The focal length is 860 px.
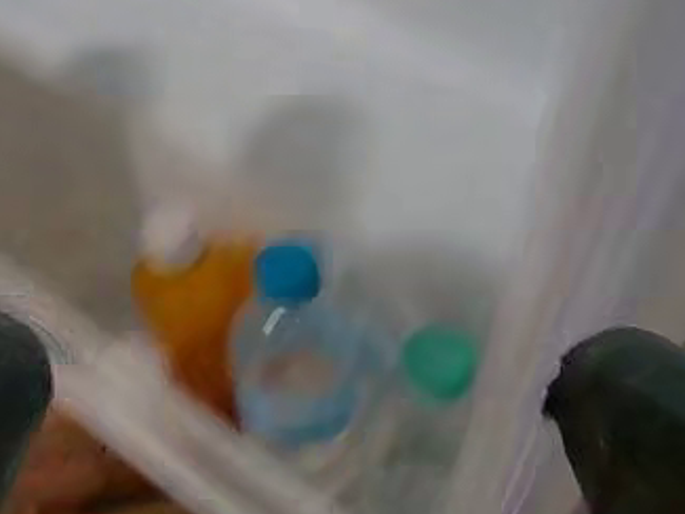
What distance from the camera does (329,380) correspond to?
14.62 inches

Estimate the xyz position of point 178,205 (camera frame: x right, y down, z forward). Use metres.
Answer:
(-0.079, -0.025, 0.403)

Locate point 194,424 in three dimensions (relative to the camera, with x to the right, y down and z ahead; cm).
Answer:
(-8.2, 9.2, 45.8)

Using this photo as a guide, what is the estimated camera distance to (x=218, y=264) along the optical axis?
399 mm

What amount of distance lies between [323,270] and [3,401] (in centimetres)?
26.0

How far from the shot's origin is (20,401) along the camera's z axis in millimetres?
86

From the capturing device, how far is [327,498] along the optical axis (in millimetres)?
403

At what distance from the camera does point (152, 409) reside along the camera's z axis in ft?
1.613

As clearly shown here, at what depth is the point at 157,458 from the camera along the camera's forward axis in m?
0.488

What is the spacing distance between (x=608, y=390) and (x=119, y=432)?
0.450m

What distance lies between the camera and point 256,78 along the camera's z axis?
24.7 cm

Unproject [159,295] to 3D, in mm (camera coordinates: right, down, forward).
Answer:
(-88, 18, 397)

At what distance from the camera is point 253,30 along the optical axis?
258 mm

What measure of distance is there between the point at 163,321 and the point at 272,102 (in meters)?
0.190

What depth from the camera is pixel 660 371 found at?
9.0 centimetres

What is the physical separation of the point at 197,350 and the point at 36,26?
0.625 feet

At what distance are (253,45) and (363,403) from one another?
177 mm

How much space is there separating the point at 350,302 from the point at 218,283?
0.273ft
